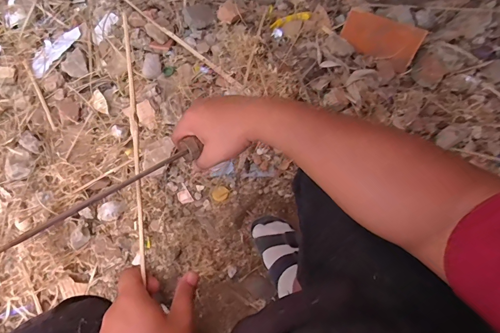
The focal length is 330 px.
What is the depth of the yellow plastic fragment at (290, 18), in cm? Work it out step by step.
Edges: (271, 25), (311, 14)
Actual span: about 12.9 cm
Span in pixels = sqrt((311 - 271)^2 + (25 - 14)^2) = 41 px
Depth = focal length * actual span / span in pixels = 330 * 12.9 / 41 = 103.8 cm
